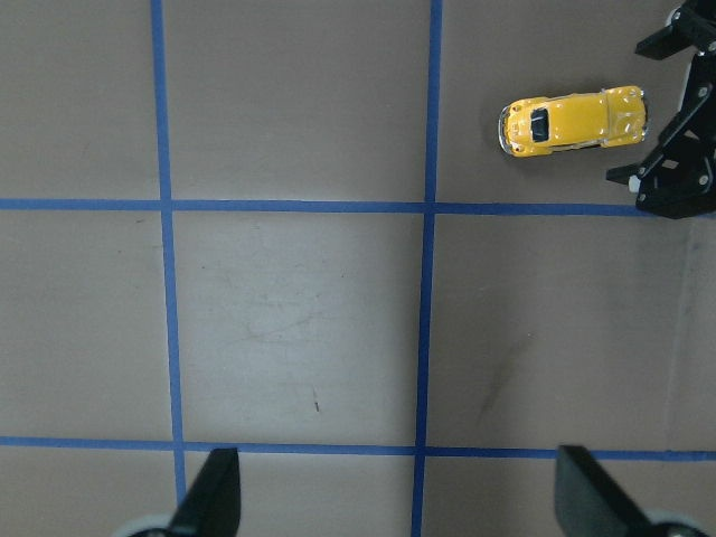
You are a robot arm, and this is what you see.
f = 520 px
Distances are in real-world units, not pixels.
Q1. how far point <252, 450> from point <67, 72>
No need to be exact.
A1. 39 cm.

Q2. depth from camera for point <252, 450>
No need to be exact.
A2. 52 cm.

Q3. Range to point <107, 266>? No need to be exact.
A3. 49 cm.

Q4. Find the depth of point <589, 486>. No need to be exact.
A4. 12 cm.

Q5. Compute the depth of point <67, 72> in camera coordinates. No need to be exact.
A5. 46 cm.

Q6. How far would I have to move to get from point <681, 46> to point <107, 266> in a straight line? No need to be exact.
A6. 49 cm.

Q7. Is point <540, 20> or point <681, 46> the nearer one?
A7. Point <681, 46>.

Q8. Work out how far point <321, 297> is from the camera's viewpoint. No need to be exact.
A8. 49 cm.

